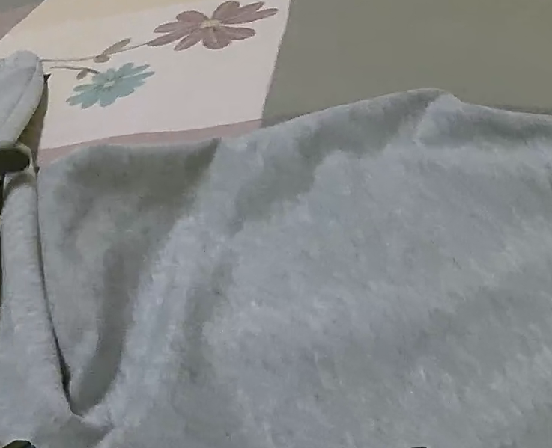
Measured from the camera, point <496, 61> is 13.8 in away.
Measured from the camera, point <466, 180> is 10.2 in away.
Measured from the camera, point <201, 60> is 16.7 in away.
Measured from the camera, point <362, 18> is 16.9 in away.
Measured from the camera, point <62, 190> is 9.7 in away.
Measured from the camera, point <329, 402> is 7.6 in away.
